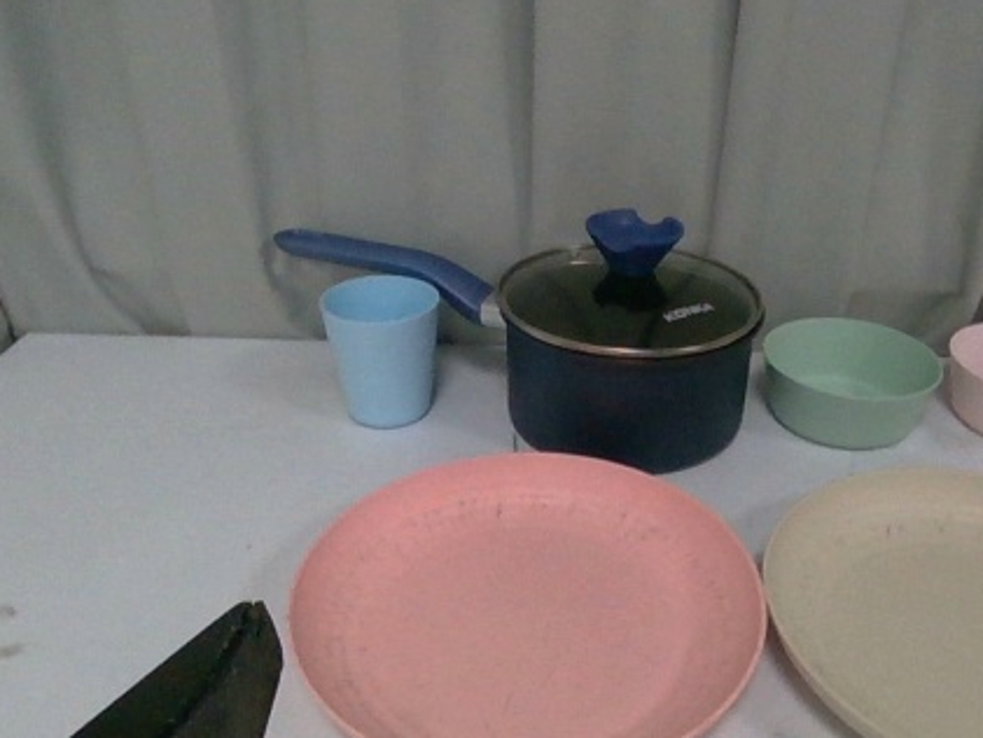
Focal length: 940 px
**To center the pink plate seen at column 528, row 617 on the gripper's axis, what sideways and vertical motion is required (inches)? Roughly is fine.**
Slide 1 in to the left and 10 in down.

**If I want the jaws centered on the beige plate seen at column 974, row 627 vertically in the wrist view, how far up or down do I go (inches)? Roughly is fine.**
Estimate: 10 in down.

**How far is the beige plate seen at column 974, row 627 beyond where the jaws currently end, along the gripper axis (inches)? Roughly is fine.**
I'd say 11 in.

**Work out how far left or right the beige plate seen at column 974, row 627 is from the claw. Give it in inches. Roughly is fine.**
Best guess: 8 in to the right.

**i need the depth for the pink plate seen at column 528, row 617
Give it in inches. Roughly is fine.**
Somewhere near 18 in.

